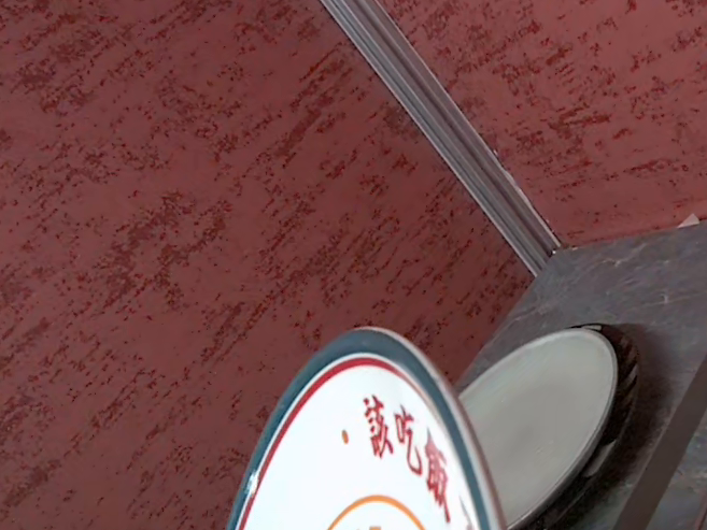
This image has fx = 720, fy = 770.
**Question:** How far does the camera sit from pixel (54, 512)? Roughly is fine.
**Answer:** 26in.

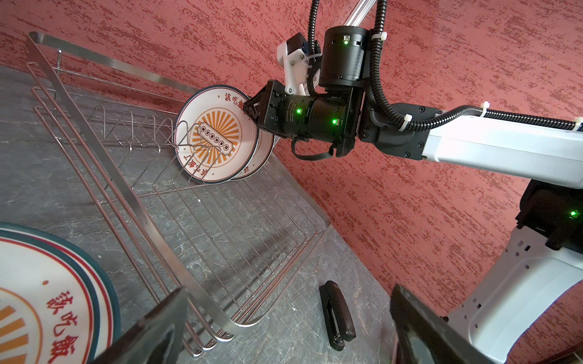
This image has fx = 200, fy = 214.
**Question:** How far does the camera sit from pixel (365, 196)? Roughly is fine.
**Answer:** 29in.

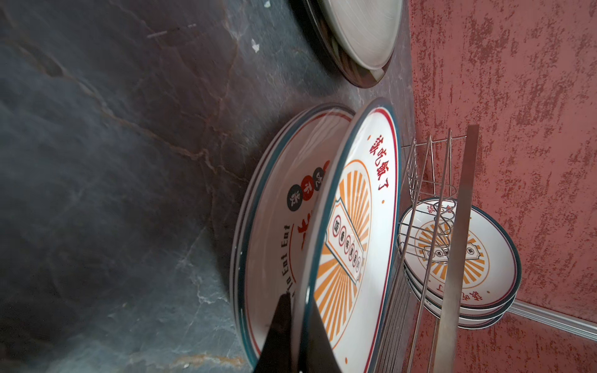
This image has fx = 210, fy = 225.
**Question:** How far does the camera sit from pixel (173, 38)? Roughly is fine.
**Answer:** 4in.

